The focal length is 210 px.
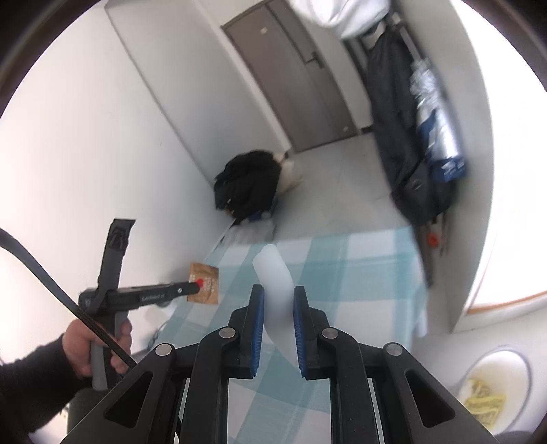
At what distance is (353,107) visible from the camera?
1899mm

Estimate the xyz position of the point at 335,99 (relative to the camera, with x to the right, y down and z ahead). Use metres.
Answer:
(0.620, -1.522, 1.901)

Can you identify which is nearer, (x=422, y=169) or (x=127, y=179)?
(x=422, y=169)

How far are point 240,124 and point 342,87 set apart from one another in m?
1.181

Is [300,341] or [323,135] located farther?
[323,135]

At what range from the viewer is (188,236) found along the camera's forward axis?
3.990ft

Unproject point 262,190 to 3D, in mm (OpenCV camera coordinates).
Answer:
(-100, -279, 1230)

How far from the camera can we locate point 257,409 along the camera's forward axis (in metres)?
0.189

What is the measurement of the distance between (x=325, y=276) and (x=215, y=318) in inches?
8.09

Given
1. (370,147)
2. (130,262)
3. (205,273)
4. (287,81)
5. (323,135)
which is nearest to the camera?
(205,273)

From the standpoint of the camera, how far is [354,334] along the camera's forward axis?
8.44 inches

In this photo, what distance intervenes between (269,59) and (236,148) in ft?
4.142

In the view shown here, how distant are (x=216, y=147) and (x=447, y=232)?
1.586 meters

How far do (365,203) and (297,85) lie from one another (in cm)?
174.2

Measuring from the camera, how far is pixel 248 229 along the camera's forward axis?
1244 millimetres

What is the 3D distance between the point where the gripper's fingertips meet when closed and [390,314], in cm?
15.8

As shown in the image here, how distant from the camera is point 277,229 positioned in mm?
1337

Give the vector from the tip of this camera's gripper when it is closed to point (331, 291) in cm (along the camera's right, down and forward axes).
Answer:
(7.1, 3.8, 15.0)

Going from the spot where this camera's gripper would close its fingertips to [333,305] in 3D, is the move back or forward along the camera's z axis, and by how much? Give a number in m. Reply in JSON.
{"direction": "forward", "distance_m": 0.130}

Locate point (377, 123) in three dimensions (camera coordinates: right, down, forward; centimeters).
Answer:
(20.0, -23.0, 34.8)

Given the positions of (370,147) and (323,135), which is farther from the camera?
(323,135)

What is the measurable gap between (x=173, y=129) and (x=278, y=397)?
1504 mm

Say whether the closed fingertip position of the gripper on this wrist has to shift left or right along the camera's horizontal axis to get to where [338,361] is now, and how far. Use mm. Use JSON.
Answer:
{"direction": "right", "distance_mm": 19}

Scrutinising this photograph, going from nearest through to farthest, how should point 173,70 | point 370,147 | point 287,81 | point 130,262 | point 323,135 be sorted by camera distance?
1. point 130,262
2. point 173,70
3. point 370,147
4. point 287,81
5. point 323,135

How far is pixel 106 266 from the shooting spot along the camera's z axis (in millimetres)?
162

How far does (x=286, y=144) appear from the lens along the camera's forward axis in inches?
97.47

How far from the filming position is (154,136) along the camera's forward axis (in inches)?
40.52
